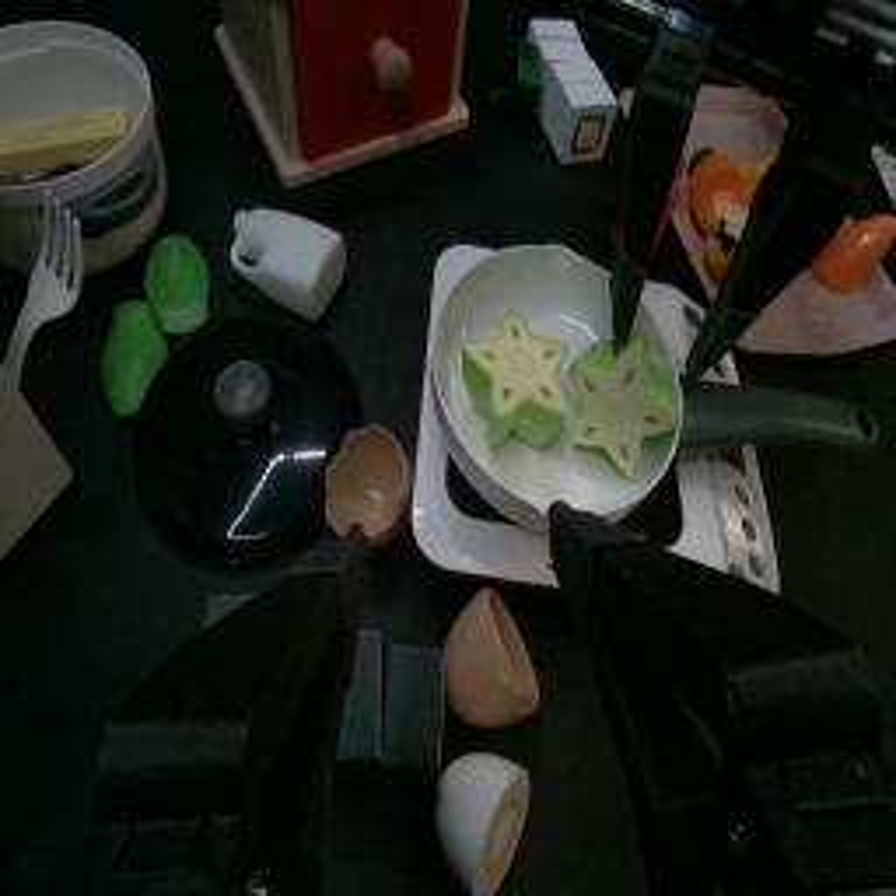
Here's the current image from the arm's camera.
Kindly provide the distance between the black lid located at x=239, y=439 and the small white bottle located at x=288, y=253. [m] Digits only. 0.086
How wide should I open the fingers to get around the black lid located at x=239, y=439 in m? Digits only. 0.091
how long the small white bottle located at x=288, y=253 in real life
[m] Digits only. 0.062
